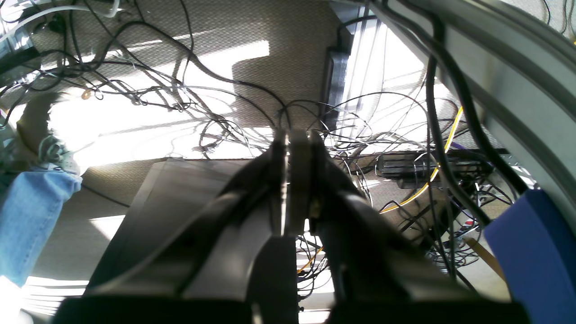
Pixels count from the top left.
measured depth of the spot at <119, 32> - 55 cm
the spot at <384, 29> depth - 52 cm
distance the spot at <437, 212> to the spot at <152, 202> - 107 cm
